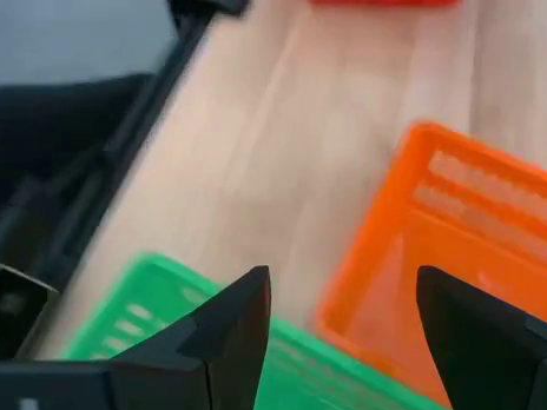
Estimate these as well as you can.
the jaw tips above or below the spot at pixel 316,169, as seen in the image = below
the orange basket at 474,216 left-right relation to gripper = right
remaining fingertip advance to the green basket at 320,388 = 4 cm
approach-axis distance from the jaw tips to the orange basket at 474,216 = 11 cm
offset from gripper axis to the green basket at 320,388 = left by 1 cm; down by 8 cm
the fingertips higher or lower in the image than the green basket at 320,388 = higher
